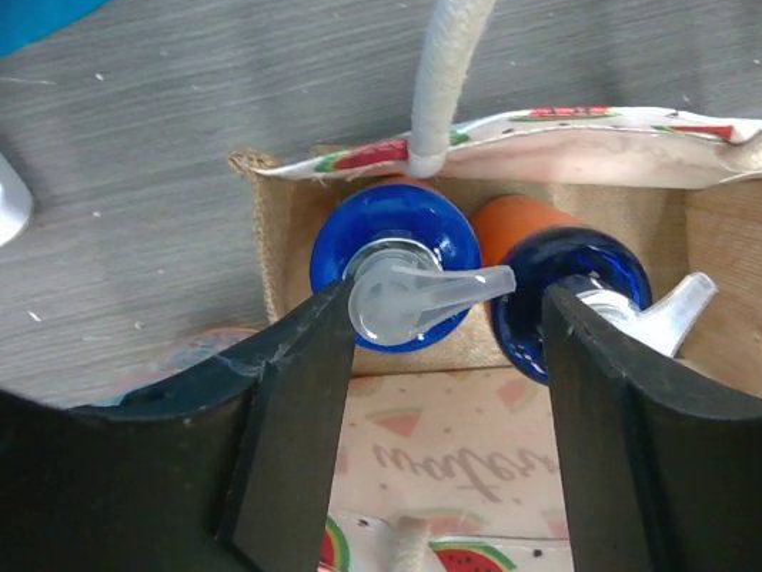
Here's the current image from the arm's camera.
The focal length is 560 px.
(1) From the wrist camera, does the blue-capped pump bottle @ [397, 237] show up left or right of the gripper?
Solution: Left
(2) how much further forward from the gripper tips to the blue-capped pump bottle @ [397, 237]
Solution: About 27mm
